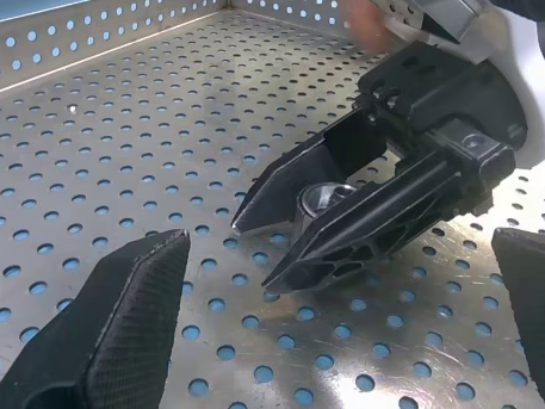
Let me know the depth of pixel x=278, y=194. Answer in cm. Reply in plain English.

The camera is 19.9cm from pixel x=278, y=194.

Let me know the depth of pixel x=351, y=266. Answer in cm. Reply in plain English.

The camera is 16.7cm from pixel x=351, y=266.

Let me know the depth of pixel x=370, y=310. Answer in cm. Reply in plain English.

The camera is 17.9cm from pixel x=370, y=310.

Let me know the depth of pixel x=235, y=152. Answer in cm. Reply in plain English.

The camera is 26.0cm from pixel x=235, y=152.

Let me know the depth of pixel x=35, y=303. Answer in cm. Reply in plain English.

The camera is 17.4cm from pixel x=35, y=303.

